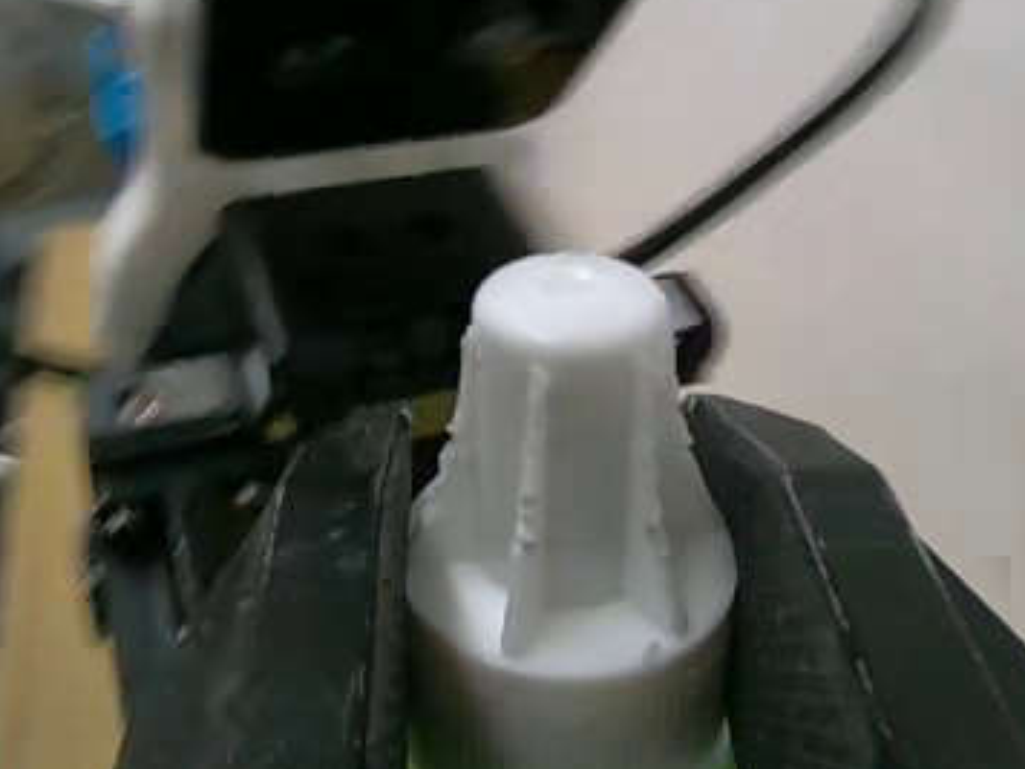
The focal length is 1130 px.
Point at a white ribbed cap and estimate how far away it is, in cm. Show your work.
Pixel: (568, 568)
Edge pixels: (413, 552), (729, 552)
Span in pixels = 729 - 413 = 316 px
Physical span ~ 2.3 cm
Distance from the camera = focal length * physical span / span in pixels = 1130 * 2.3 / 316 = 8.2 cm
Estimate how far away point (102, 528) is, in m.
0.136
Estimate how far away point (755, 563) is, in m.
0.079
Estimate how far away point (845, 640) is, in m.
0.065
